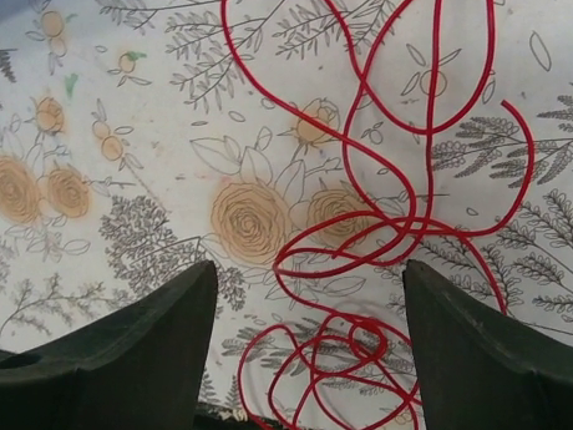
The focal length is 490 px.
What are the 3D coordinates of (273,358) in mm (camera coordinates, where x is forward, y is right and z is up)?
(239, -6, -70)

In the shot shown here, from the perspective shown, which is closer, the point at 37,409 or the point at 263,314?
the point at 37,409

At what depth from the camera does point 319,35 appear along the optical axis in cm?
17.8

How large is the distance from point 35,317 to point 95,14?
0.619 feet

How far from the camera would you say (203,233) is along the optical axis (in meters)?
0.231

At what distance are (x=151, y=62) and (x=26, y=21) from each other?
0.232 feet

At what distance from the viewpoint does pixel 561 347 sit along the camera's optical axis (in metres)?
0.082

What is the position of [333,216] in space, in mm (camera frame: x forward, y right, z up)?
(200, 19, 0)

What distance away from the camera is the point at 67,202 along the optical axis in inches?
10.29

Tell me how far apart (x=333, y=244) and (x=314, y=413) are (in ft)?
0.303

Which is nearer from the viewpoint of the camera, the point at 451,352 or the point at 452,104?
the point at 451,352

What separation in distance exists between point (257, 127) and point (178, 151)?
4.2 cm

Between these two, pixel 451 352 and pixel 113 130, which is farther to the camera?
pixel 113 130

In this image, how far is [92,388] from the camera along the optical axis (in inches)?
2.81

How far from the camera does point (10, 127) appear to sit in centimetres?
26.0

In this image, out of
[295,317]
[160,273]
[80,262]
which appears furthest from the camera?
[80,262]

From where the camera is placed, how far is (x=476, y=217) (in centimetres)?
17.7

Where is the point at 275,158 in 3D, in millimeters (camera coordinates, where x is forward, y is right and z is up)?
(202, -4, 23)

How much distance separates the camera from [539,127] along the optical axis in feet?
0.518

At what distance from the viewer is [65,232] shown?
0.269 m

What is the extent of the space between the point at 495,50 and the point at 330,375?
0.475 feet

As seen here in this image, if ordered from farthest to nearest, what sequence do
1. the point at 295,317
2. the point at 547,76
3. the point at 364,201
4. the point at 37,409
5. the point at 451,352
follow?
the point at 295,317 > the point at 364,201 > the point at 547,76 > the point at 451,352 > the point at 37,409

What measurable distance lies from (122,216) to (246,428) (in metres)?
0.133
